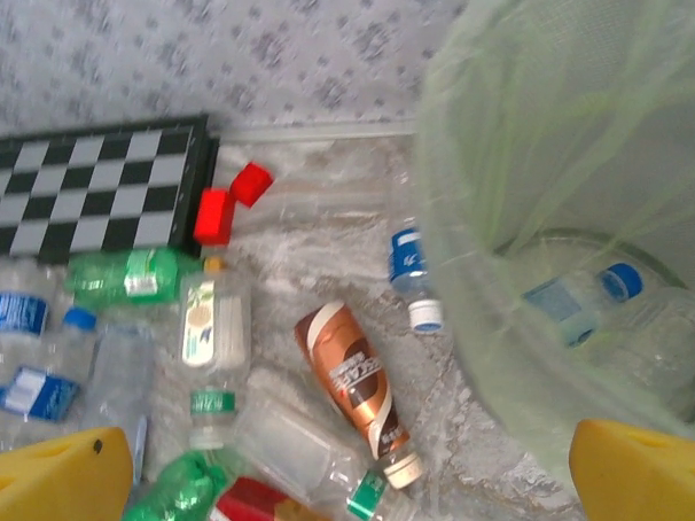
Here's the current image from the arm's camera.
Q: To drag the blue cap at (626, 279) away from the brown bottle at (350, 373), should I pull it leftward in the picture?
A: no
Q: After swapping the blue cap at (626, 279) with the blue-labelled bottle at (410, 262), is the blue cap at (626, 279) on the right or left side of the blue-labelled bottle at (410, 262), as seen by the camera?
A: left
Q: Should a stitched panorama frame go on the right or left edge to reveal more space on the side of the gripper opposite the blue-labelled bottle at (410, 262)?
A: left
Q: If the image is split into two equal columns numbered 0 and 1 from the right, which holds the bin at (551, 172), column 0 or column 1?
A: column 0
